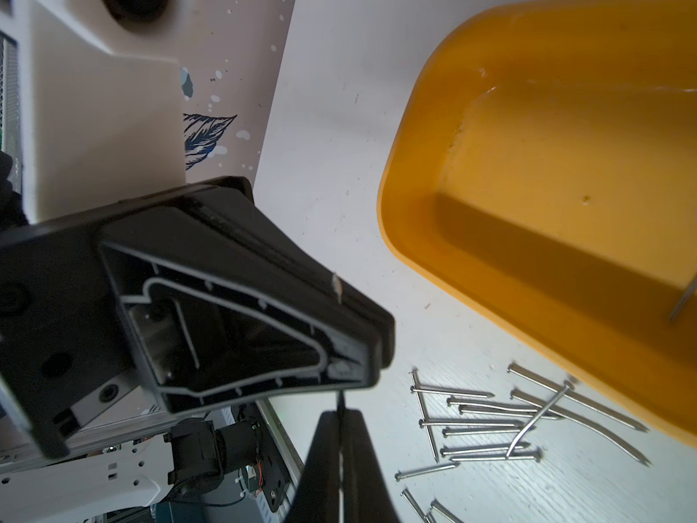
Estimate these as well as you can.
Please find the distance between the nail @ [441, 467] and the gripper's fingertips.
A: 9 inches B: 3 inches C: 2 inches D: 5 inches
A
